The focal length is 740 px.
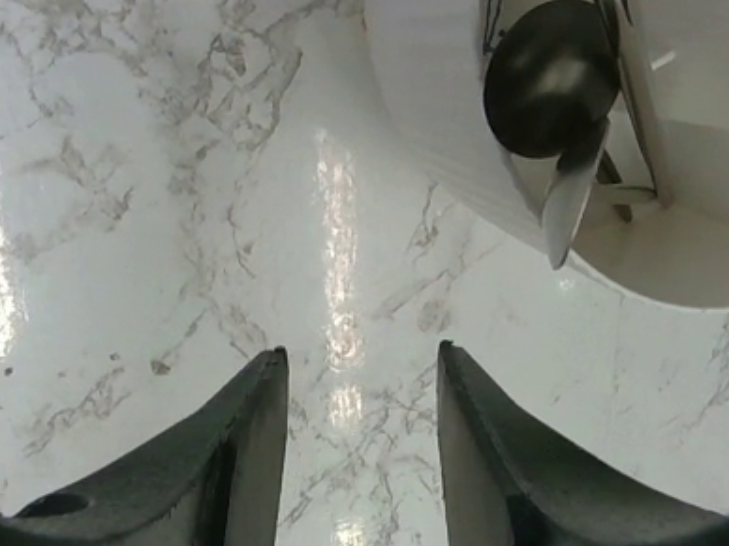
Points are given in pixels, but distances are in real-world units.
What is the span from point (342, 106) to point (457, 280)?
2.93 inches

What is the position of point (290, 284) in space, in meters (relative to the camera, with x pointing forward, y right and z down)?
(0.242, -0.024, 0.004)

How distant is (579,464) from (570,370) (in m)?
0.207

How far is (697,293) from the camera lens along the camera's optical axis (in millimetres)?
177

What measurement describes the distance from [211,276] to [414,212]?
0.230 feet

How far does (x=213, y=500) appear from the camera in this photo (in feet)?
0.256

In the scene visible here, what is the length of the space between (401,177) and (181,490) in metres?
0.175

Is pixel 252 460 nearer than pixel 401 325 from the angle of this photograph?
Yes

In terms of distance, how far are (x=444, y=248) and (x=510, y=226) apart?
81 millimetres

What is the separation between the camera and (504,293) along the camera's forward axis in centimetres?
26.9

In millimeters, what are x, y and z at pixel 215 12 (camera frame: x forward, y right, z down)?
(210, -43, -75)

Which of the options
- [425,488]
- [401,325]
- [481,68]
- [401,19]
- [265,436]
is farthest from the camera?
[425,488]

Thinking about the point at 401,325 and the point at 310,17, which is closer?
the point at 310,17

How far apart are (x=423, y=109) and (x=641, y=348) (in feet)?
0.566

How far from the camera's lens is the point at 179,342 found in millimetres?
237

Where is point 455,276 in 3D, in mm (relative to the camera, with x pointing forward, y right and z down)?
(260, 32, 1)

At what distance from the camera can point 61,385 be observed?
22.9cm

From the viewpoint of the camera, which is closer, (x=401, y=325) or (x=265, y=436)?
(x=265, y=436)

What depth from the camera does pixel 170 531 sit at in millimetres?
64

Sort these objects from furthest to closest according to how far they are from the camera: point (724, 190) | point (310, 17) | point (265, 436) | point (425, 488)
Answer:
point (425, 488) > point (310, 17) > point (724, 190) > point (265, 436)

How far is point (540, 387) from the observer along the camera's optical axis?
0.940 feet

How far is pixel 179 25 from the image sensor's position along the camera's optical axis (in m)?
0.209

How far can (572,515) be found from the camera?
7.1 centimetres
